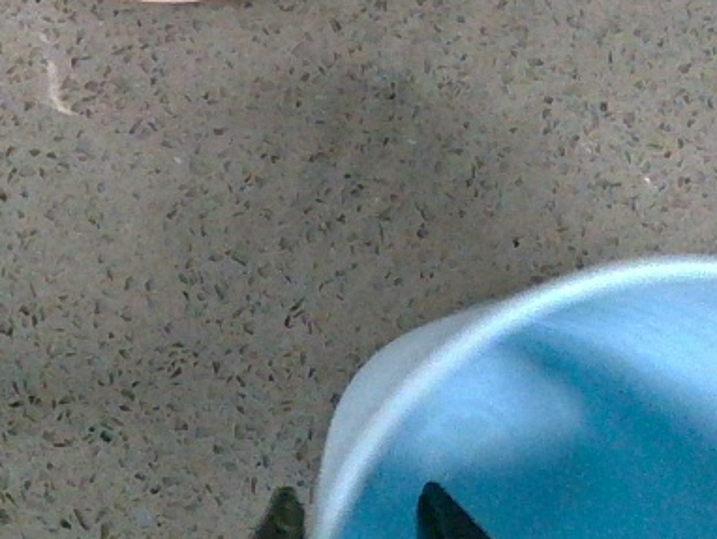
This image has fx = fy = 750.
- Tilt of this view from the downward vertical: 20 deg
